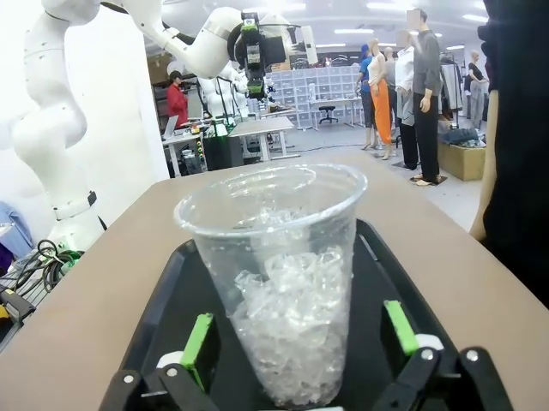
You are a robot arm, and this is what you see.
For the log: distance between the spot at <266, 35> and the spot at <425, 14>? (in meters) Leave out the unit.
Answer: 3.032
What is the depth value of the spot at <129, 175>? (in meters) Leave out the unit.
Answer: 1.782
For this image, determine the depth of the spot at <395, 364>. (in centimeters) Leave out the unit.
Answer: 9.8
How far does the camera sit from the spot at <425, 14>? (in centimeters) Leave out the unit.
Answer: 242.4
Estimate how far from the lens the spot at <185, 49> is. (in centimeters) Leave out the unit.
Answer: 62.9
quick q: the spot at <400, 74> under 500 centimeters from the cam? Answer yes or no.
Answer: Yes
